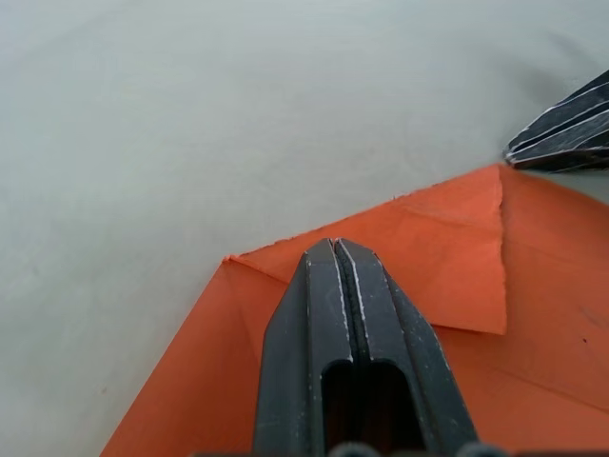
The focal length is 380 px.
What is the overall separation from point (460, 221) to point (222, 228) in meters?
0.076

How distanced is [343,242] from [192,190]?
6.6 centimetres

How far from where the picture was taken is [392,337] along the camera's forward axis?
0.060 meters

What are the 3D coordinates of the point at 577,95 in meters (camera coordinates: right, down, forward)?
(0.096, -0.047, 0.131)

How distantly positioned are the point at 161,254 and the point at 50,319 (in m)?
0.032

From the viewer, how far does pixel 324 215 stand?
0.397ft

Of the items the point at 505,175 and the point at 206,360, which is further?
the point at 505,175

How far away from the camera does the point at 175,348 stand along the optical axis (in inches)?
3.56

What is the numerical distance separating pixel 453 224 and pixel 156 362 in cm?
9.5

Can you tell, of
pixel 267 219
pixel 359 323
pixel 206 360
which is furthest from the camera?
pixel 267 219

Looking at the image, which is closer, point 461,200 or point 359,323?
point 359,323

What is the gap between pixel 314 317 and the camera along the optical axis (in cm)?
6.1

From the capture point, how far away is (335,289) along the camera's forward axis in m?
0.067

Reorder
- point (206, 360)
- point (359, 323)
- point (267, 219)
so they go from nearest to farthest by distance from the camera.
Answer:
point (359, 323), point (206, 360), point (267, 219)

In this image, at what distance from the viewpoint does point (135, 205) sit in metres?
0.122

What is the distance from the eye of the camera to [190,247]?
0.112 meters

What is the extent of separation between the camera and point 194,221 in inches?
4.67

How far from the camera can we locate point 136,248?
11.1 cm

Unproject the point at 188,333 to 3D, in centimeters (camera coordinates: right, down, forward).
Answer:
(-2.9, 2.6, 9.3)

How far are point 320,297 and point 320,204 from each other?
63 millimetres

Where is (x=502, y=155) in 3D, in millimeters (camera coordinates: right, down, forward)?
(76, -28, 143)

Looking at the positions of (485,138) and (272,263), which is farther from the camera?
(485,138)

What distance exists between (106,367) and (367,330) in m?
0.067
